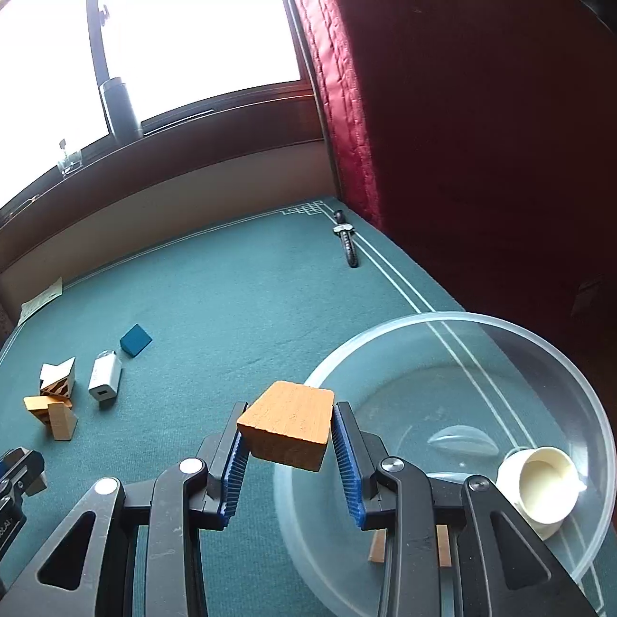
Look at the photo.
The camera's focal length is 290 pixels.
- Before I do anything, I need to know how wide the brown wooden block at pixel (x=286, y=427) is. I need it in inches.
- 1.2 in
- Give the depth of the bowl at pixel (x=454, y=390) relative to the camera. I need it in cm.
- 19.4 cm
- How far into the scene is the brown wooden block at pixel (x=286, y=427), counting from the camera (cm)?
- 9.6 cm
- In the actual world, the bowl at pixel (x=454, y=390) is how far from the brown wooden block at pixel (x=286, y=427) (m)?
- 0.157 m
